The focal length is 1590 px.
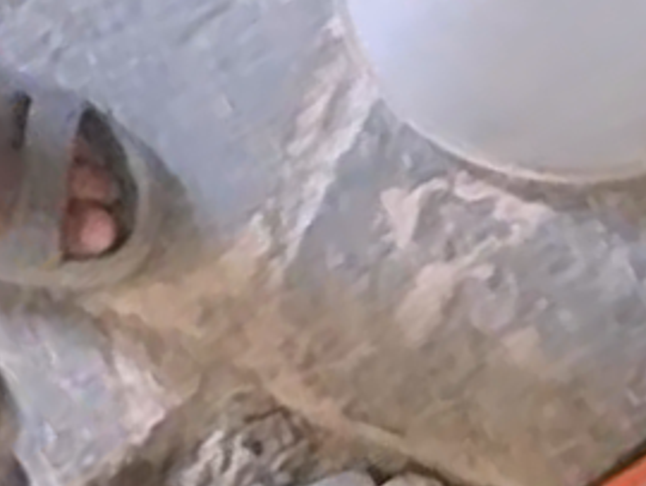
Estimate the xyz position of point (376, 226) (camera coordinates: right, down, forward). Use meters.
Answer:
(0.032, -0.010, 0.937)

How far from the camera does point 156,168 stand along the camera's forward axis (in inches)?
36.74

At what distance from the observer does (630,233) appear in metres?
0.941

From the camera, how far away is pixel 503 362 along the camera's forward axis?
907mm

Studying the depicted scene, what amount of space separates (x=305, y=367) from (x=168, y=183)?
0.136m

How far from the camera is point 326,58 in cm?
98.0

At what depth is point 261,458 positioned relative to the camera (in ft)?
2.939

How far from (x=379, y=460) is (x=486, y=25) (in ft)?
0.814

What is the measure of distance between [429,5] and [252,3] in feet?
0.544

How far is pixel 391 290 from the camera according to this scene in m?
0.924

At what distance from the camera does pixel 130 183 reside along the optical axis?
3.006 ft

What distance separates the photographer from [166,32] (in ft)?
3.191

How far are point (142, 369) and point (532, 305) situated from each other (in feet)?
0.737

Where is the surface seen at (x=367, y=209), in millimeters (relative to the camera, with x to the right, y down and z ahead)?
(26, -20, 941)

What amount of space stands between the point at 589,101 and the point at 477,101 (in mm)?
81

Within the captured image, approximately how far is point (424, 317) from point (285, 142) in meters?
0.135

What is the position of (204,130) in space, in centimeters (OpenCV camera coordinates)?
(-7.1, -6.7, 94.9)

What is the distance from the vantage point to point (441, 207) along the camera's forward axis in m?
0.940
